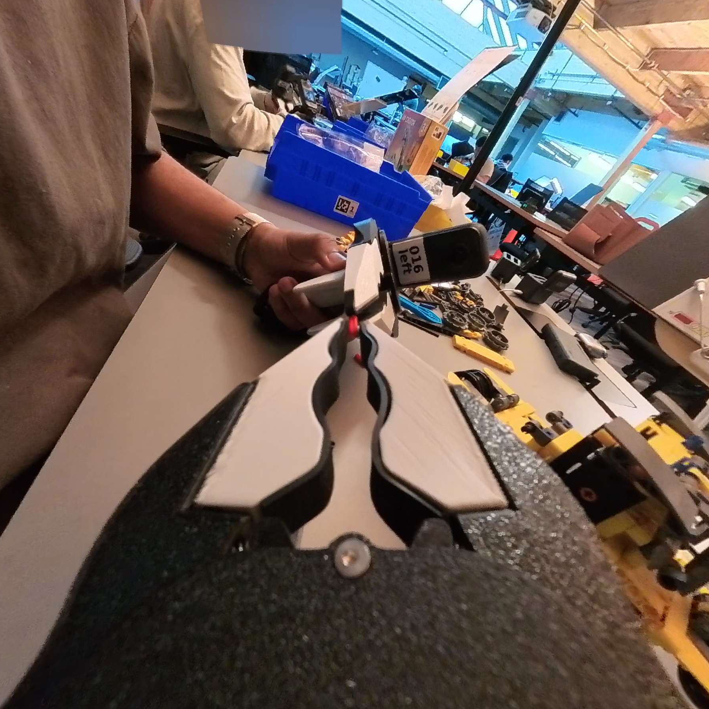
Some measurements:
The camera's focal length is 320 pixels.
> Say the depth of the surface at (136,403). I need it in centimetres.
19.6 centimetres
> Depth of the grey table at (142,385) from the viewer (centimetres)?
20.6 centimetres
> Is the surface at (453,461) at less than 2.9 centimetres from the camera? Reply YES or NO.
NO
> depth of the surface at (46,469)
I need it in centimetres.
15.5 centimetres
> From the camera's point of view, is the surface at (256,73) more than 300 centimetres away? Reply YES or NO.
NO
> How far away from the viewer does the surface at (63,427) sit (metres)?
0.179 metres
